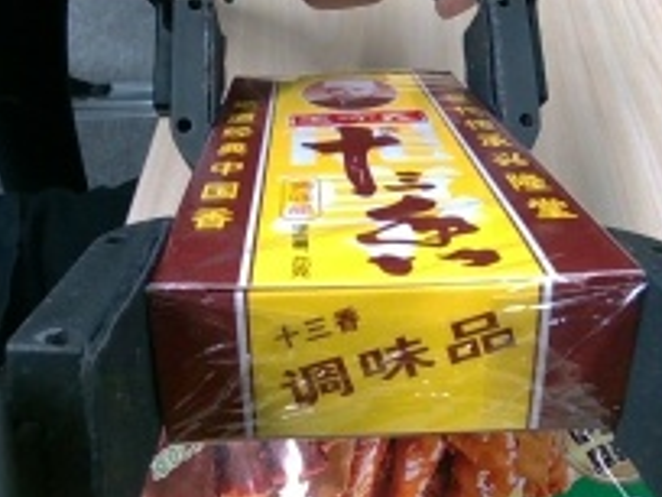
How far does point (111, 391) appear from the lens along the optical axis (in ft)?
0.232

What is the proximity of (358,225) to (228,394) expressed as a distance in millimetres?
27

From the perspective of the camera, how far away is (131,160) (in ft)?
4.105

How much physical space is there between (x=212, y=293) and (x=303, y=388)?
16 mm

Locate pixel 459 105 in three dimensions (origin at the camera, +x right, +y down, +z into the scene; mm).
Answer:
(30, -33, 164)

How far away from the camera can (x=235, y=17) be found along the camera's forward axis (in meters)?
0.360

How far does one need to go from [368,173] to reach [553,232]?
3.2 centimetres

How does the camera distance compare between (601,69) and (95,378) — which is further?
(601,69)

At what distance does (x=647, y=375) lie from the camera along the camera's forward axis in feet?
0.274

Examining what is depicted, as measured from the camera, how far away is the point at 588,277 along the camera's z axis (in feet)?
0.268

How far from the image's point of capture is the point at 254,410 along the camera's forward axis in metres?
0.085

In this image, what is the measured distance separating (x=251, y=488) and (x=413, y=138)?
0.114m

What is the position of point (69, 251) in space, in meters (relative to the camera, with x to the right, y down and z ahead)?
(-0.131, 0.001, 0.351)

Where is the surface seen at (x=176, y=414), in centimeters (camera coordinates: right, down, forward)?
(-1.9, 2.0, 8.5)

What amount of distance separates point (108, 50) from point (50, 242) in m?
1.194

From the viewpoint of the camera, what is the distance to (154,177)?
0.292m

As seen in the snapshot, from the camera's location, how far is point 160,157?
29.9 cm

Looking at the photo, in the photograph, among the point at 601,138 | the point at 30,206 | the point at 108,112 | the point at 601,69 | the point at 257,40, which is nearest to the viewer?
the point at 601,138

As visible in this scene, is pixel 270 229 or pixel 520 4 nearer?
pixel 270 229

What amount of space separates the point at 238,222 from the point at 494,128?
0.254 ft

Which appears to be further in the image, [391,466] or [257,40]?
[257,40]

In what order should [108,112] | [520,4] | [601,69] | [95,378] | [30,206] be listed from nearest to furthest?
[95,378], [520,4], [601,69], [30,206], [108,112]

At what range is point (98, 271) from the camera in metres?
0.081
